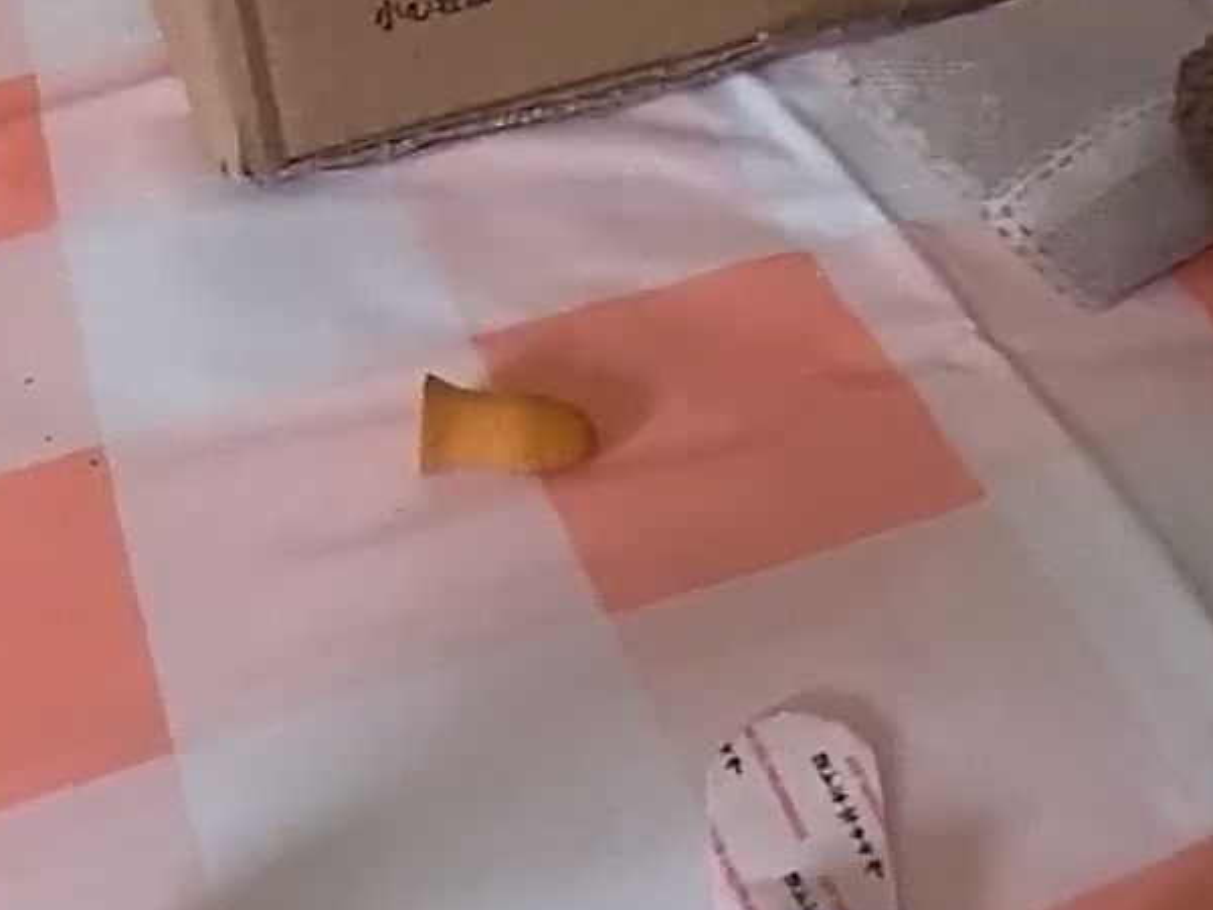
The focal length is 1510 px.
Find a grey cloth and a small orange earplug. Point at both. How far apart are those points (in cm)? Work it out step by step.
Grey cloth: pixel (1034, 108), depth: about 23.9 cm
Small orange earplug: pixel (472, 427), depth: about 19.8 cm
Gap in the image plane: about 11.2 cm
Depth gap = 23.9 - 19.8 = 4.1 cm
Total distance = sqrt(gap in the image plane^2 + depth gap^2) = sqrt(11.2^2 + 4.1^2) = 11.9 cm
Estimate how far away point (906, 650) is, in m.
0.18
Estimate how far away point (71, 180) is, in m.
0.25
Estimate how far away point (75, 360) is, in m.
0.22
